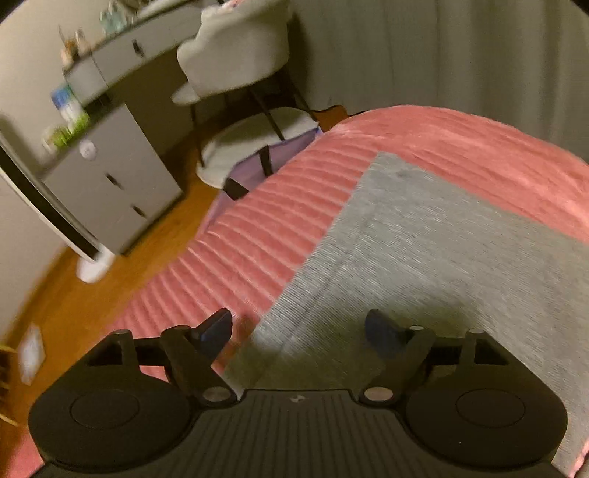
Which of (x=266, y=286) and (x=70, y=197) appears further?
(x=70, y=197)

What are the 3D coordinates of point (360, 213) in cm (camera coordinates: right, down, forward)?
(4.2, -2.9, 19.3)

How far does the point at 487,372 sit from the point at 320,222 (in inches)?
6.50

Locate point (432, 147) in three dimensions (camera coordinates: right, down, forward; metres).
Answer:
(0.123, -0.101, 0.227)

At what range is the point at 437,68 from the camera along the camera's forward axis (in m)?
0.65

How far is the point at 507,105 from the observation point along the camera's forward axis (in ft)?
1.85

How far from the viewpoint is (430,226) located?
6.68 inches

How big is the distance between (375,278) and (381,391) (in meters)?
0.11

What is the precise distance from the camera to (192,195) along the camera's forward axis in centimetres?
108.8

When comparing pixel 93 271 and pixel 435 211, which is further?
pixel 93 271

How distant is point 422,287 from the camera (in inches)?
5.98

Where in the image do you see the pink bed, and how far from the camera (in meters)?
[265, 228], 0.223 meters

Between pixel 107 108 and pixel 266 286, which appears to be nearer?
pixel 266 286

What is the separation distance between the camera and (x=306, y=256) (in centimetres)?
19.4

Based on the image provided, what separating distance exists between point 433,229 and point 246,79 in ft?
2.74

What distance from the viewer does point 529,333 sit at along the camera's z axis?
4.51 inches

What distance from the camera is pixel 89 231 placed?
2.581ft

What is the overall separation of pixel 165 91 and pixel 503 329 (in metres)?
1.10
